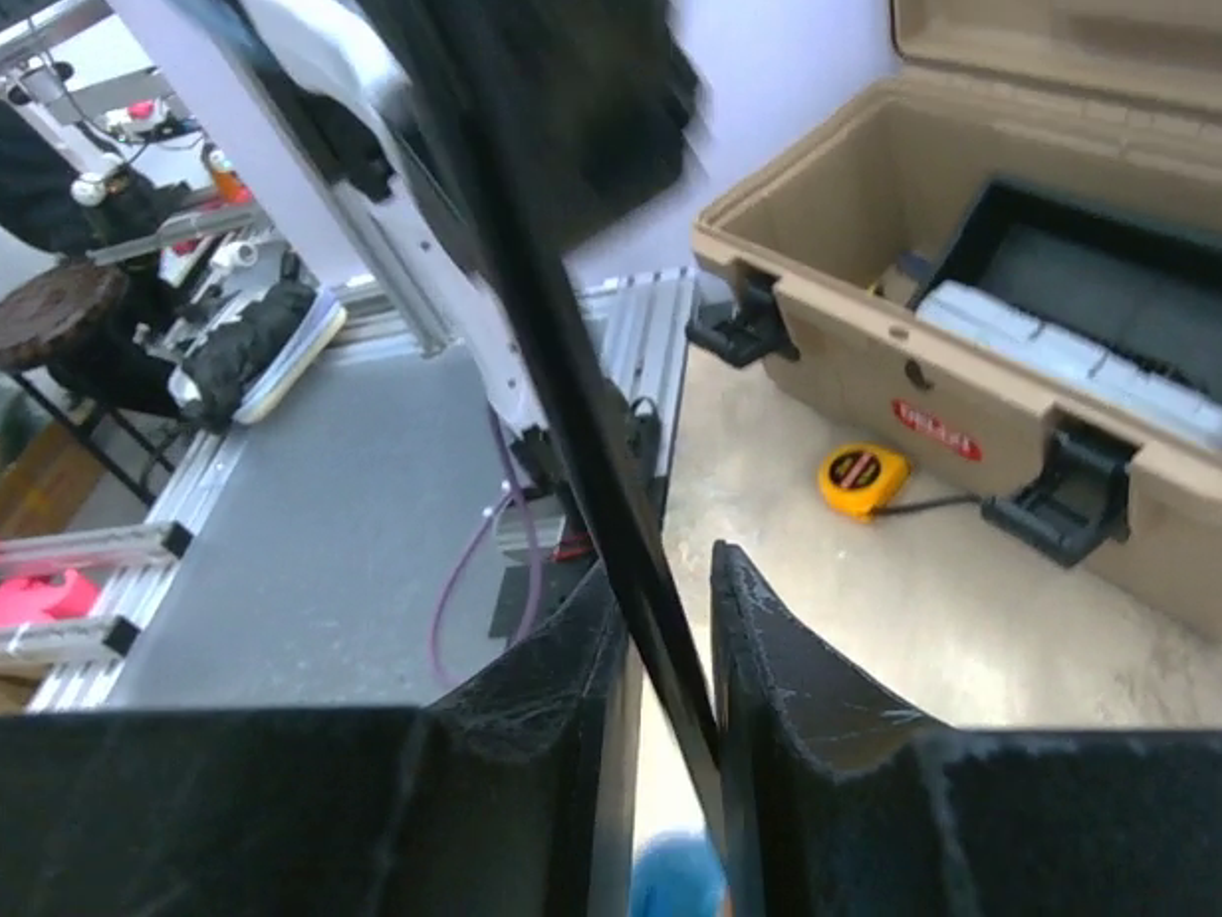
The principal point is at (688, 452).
pos of the yellow tape measure relative to cam, x forward, y right, z down, in inches
=> (25.5, 5.1, 0.6)
